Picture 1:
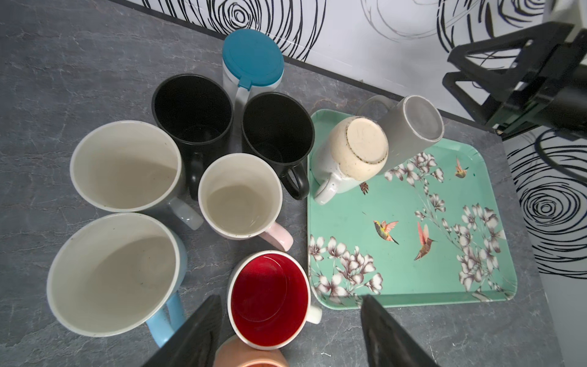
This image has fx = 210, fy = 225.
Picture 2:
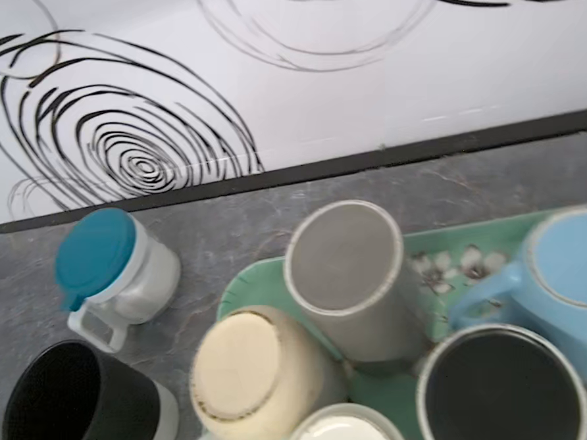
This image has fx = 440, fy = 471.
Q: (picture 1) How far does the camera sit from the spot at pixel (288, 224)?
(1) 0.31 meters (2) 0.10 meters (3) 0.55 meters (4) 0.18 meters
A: 1
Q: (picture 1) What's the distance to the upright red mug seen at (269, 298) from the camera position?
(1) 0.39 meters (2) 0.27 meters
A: 2
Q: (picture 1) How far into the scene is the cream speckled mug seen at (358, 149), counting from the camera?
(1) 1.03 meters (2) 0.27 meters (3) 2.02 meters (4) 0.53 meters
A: 2
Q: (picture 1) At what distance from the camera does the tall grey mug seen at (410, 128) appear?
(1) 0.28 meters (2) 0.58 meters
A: 1
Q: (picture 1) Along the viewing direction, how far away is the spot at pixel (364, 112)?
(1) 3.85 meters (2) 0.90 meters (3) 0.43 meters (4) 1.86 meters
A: 3
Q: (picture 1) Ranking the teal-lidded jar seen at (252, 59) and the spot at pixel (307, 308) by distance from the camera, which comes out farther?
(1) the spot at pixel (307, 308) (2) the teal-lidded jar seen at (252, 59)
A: 2
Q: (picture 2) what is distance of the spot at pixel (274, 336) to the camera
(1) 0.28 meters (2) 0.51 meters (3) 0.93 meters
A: 1
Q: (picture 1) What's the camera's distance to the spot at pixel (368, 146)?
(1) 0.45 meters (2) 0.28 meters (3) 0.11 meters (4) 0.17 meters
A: 2
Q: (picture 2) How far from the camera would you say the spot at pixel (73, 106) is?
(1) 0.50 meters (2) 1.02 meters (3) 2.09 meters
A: 1
